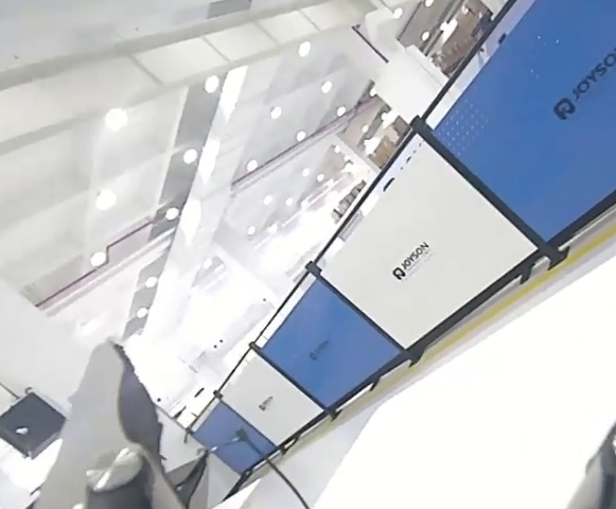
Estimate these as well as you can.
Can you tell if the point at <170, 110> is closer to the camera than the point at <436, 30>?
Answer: Yes
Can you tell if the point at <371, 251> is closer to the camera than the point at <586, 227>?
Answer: No
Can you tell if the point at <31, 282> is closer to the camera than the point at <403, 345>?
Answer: No
